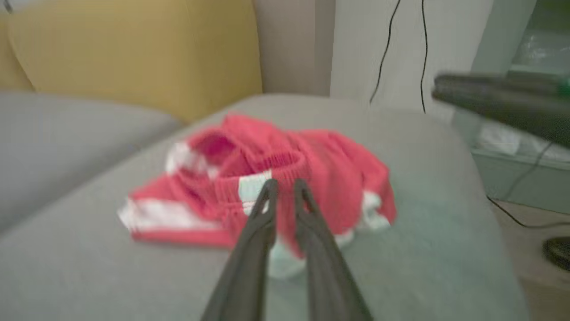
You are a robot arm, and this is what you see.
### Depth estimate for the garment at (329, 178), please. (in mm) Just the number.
157

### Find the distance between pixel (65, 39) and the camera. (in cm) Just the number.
70.5

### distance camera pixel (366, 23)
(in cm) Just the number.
80.7

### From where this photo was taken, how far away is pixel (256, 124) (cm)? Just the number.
20.6

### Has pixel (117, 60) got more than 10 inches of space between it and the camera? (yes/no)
yes

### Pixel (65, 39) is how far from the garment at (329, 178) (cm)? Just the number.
107.2

